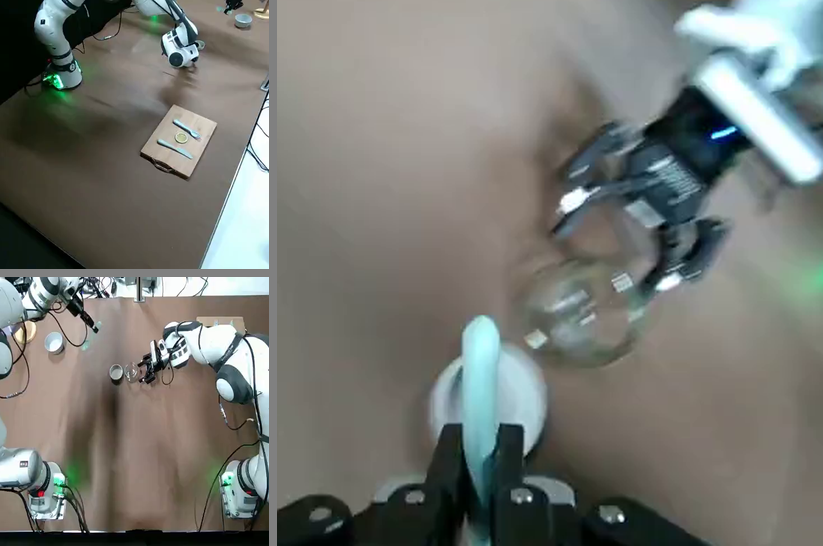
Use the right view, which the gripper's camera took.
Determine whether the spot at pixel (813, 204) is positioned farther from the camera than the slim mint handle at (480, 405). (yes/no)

yes

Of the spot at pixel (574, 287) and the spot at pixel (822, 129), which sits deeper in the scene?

the spot at pixel (822, 129)

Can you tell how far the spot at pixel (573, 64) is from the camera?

approximately 0.517 m

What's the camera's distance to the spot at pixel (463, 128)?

approximately 0.422 m

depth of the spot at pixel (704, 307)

approximately 0.572 m

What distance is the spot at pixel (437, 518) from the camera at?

approximately 0.103 m

